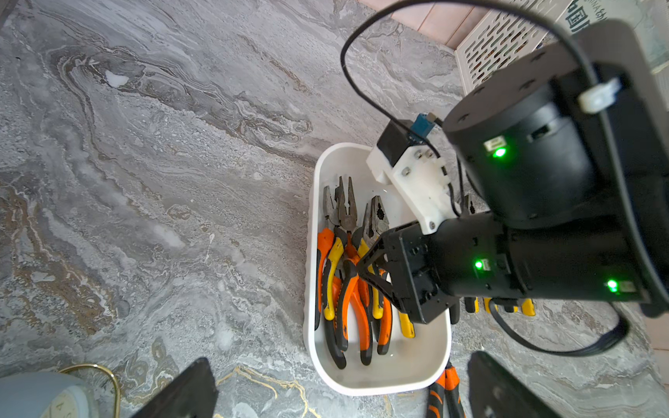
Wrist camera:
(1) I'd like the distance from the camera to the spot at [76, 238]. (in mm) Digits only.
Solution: 247
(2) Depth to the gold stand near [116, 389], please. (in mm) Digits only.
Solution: 223
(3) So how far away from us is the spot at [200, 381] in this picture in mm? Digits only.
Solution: 77
